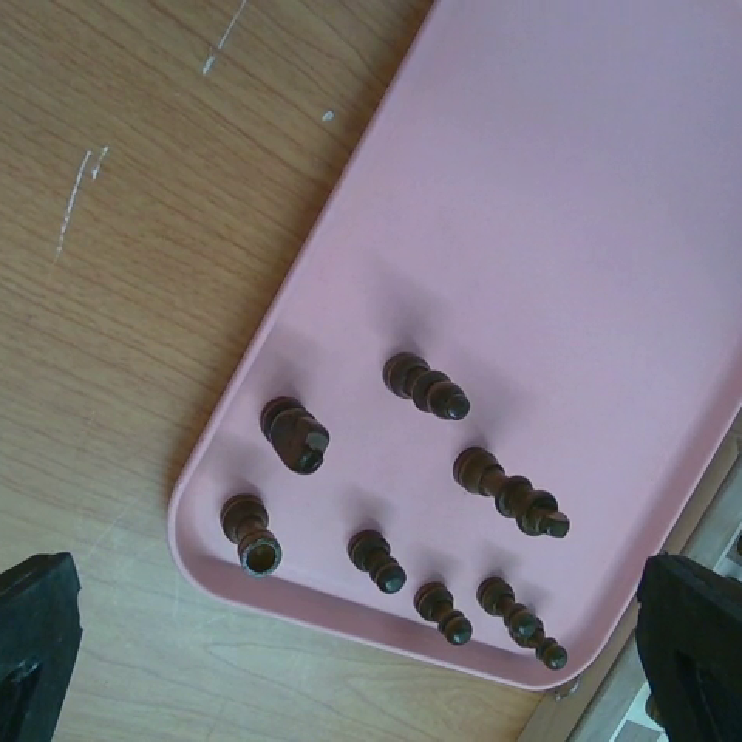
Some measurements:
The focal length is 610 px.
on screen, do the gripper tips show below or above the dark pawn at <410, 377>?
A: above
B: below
B
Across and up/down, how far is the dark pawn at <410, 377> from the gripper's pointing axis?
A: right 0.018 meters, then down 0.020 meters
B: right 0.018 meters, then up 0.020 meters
A
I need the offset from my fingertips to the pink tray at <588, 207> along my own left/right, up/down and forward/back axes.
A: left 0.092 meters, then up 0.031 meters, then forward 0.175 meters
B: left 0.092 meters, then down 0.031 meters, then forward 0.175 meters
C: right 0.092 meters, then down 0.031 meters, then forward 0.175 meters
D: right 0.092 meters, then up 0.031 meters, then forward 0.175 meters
D
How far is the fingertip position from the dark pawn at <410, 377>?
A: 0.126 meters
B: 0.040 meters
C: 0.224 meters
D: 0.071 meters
A
